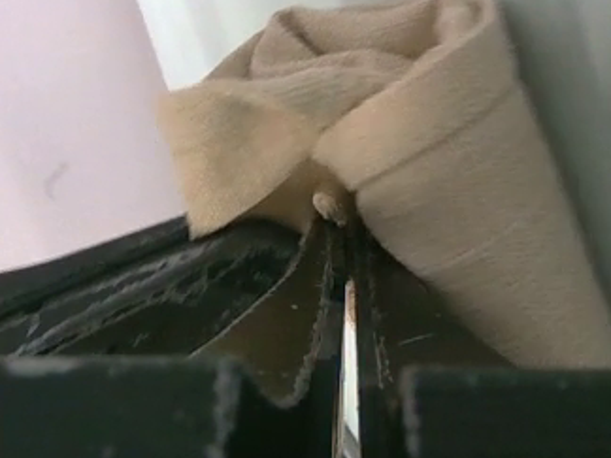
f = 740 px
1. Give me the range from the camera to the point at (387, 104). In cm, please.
10.8 cm
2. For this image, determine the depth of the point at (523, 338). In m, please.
0.111 m
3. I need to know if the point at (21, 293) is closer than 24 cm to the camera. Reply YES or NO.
YES
